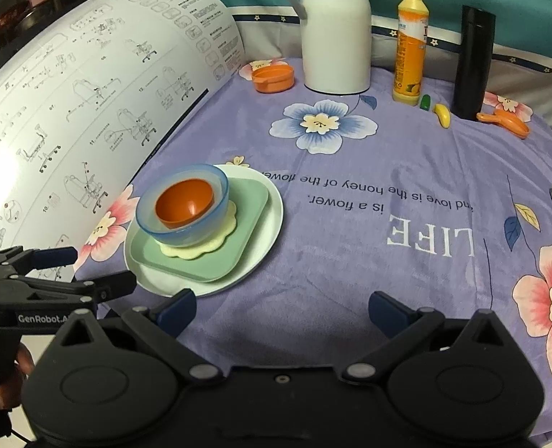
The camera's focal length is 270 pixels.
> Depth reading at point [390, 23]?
0.417 m.
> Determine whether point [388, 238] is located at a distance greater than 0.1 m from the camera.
Yep.
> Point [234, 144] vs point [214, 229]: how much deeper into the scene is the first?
0.150 m.
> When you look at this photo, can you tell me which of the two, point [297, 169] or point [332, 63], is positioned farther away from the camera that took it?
Point [332, 63].
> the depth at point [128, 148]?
0.413 m.
